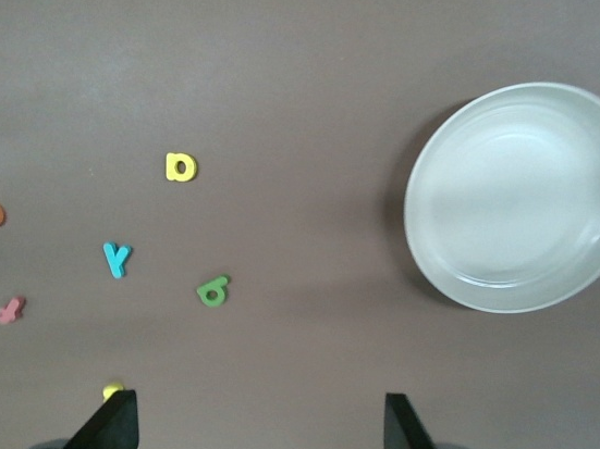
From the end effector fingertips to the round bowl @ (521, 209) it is 13 inches.
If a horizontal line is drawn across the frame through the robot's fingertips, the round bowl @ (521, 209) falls above it.
